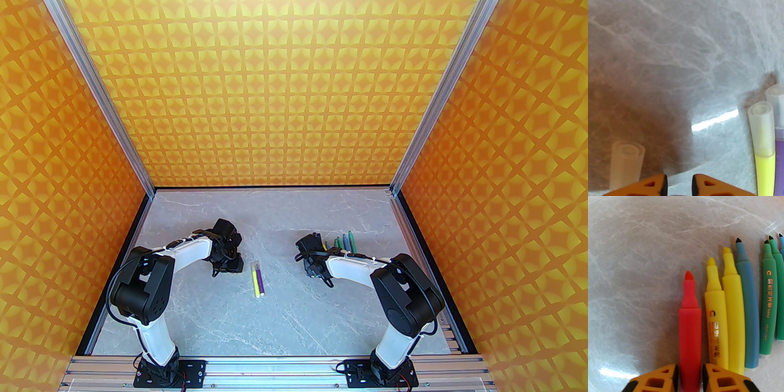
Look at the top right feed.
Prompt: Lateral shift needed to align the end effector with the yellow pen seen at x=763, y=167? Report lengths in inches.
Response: 2.7 right

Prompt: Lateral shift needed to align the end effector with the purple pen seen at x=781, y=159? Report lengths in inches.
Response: 3.3 right

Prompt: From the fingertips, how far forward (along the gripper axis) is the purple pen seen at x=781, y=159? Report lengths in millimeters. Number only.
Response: 7

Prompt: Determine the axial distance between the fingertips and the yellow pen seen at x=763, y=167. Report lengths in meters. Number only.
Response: 0.005

